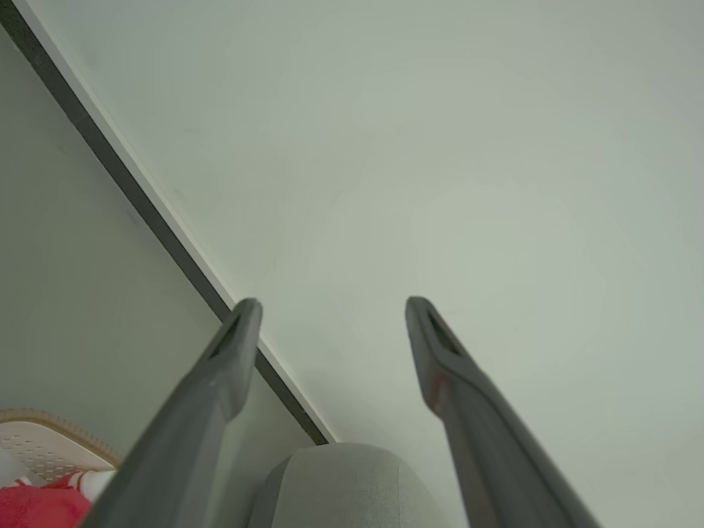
Q1. Is the camera more than 38 cm away from the spot at pixel (371,299)?
[a] No
[b] Yes
A1. b

Q2. How far apart, point to point, are the spot at pixel (371,299) and the spot at pixel (70,275)?
[a] 29.3 cm
[b] 53.3 cm
A2. b

Q3. farther from camera: the spot at pixel (584,479) than the spot at pixel (320,152)?
[a] Yes
[b] No
A3. a

Q4. Say the depth of the spot at pixel (699,465).
[a] 94.2 cm
[b] 206.7 cm
A4. a

Q5. How far does the camera sit from the spot at pixel (505,177)?
[a] 96.4 cm
[b] 62.0 cm
[c] 39.9 cm
A5. b

Q6. Say the depth of the spot at pixel (70,275).
[a] 51.1 cm
[b] 35.9 cm
A6. a

